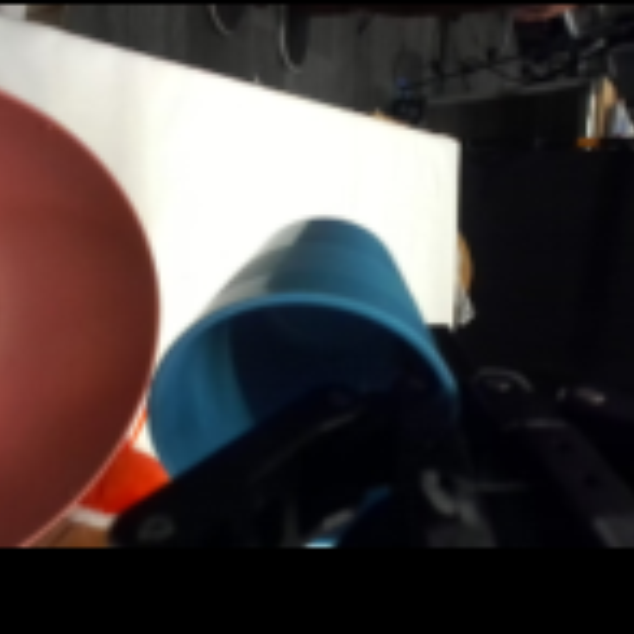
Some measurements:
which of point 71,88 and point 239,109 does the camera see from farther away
From the camera's viewpoint, the farther of point 71,88 and point 239,109 is point 239,109.
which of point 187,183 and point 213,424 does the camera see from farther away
From the camera's viewpoint, the farther of point 187,183 and point 213,424 is point 187,183.
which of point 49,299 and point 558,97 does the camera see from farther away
From the camera's viewpoint, the farther of point 49,299 and point 558,97 is point 558,97.
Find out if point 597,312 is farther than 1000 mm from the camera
Yes.
